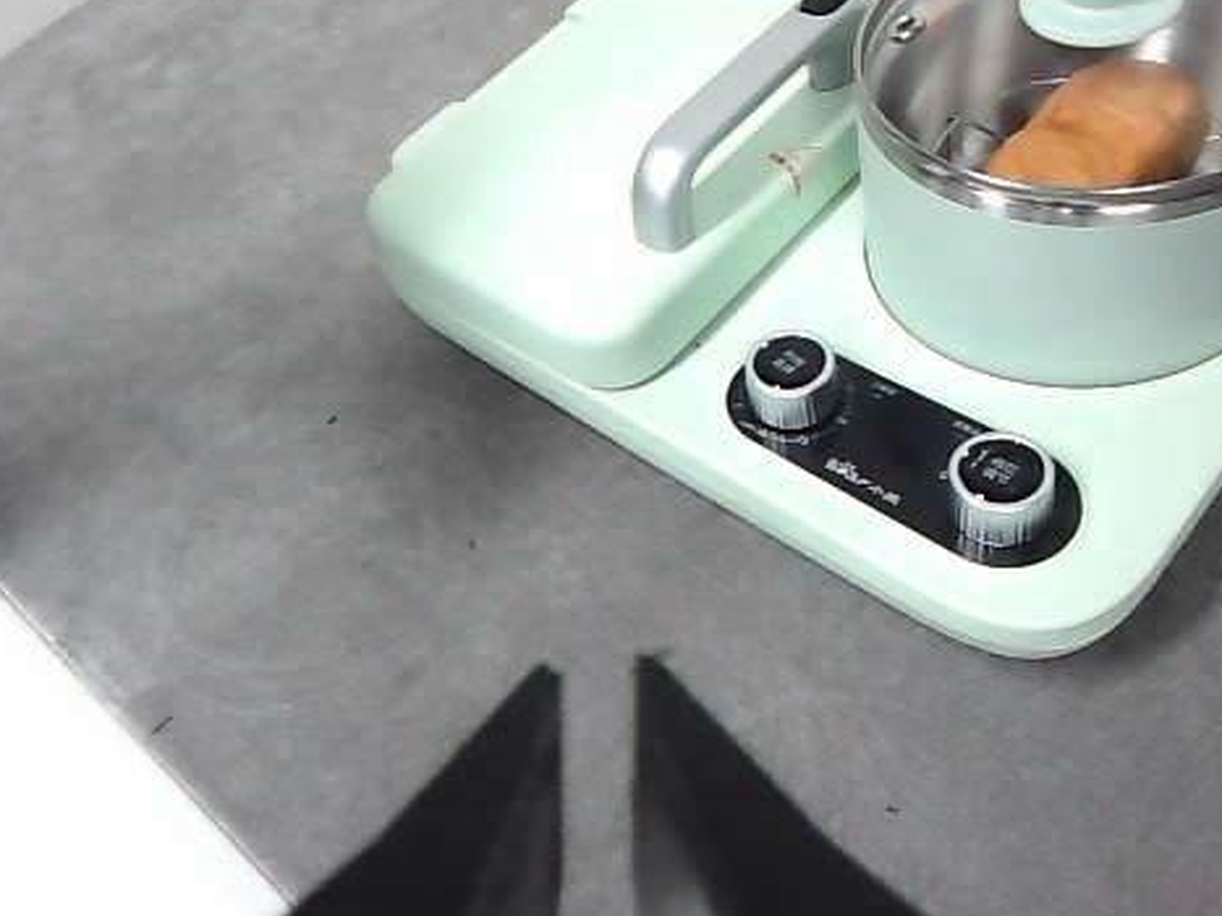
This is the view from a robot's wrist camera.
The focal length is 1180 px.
> So how far away from us is the pot at (1050, 286) in this picture in centimeters? Leave out the unit.
38.8
> Hey, how wide's the orange-brown potato at (1126, 121) in centimeters? Leave out the unit.
6.1
> Say how far the orange-brown potato at (1126, 121) is from the pot at (1050, 286). Answer in centimeters. Leave out the unit.
5.7
